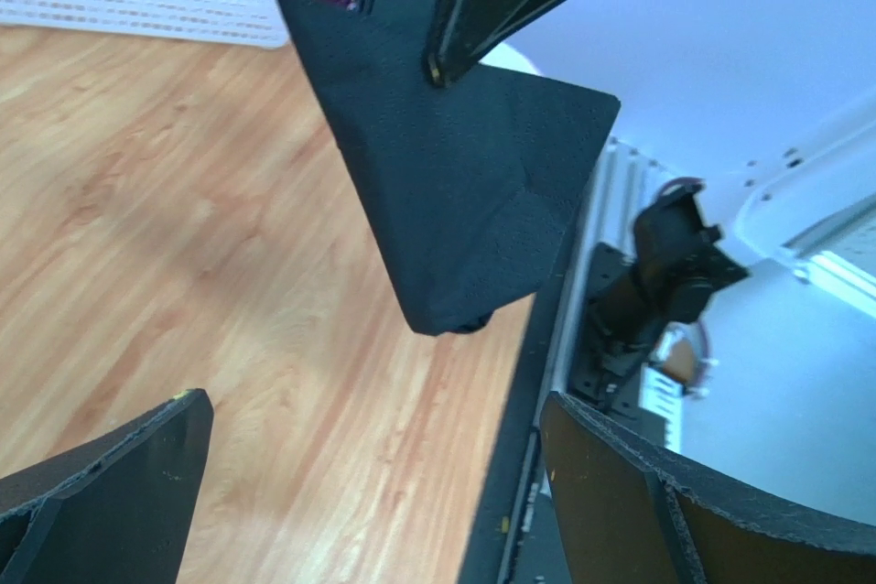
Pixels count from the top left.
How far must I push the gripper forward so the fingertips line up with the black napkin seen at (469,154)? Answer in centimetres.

10.3 cm

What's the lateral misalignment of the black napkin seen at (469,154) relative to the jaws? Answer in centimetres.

right: 3.2 cm

